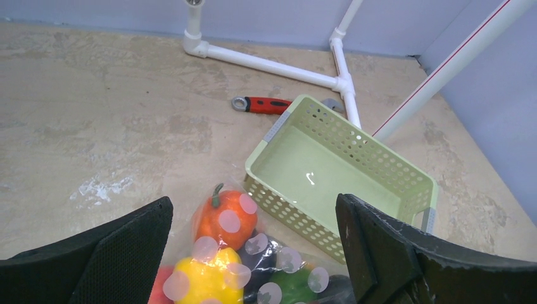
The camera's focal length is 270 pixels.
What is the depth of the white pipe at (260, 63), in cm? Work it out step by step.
Physical size ≈ 29.9 cm
Edge pixels: (208, 50), (337, 83)
Size in pixels = sqrt((337 - 208)^2 + (83 - 50)^2) = 133 px
Depth = focal length * physical size / size in pixels = 270 * 29.9 / 133 = 60.7 cm
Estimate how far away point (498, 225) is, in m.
0.595
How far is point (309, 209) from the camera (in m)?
0.467
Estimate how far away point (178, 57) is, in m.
0.558
